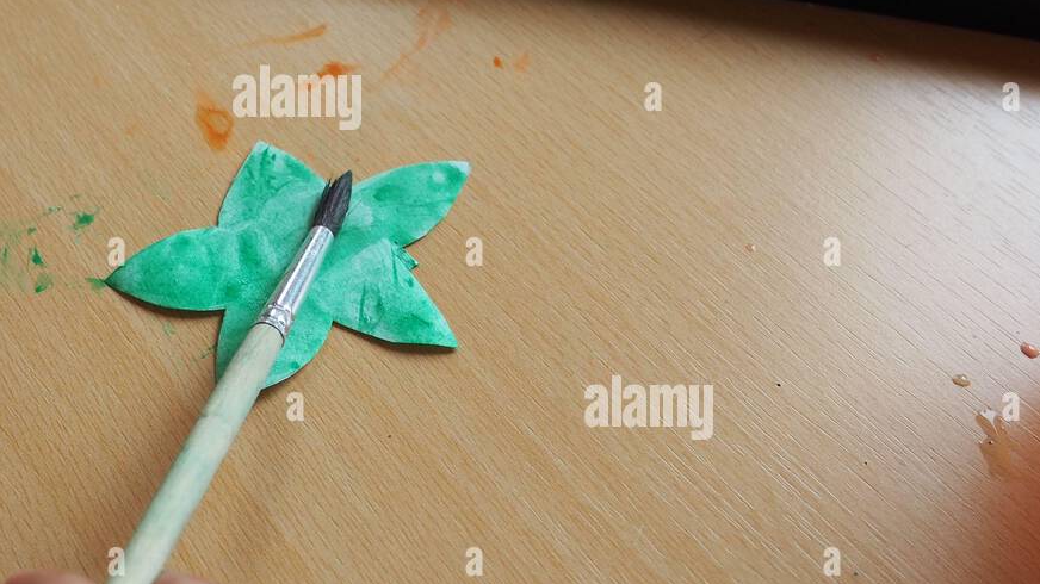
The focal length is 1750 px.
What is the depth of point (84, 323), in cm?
31.7
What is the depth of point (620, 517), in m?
0.292
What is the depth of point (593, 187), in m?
0.334
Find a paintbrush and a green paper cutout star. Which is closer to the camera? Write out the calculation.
Paintbrush: at (224, 414), depth ≈ 28.5 cm
Green paper cutout star: at (277, 237), depth ≈ 32.6 cm
Depths: 28.5 < 32.6
Answer: paintbrush
